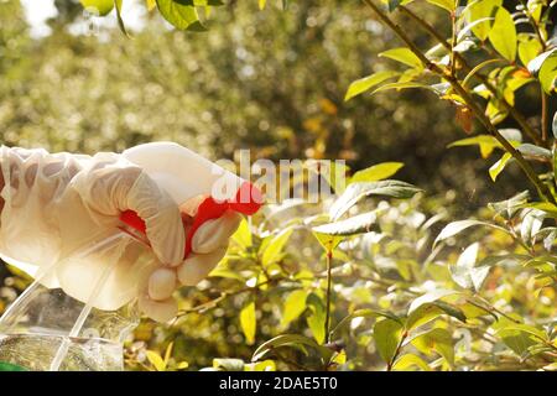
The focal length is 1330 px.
Prompt: What would the red nozzle at <206, 212> measure tip to tip? Tell me briefly.
Response: It's 3.6 inches long.

Prompt: What would the green leaf at <370, 191> measure tip to tip? Tell me briefly.
Response: It's 2.3 inches long.

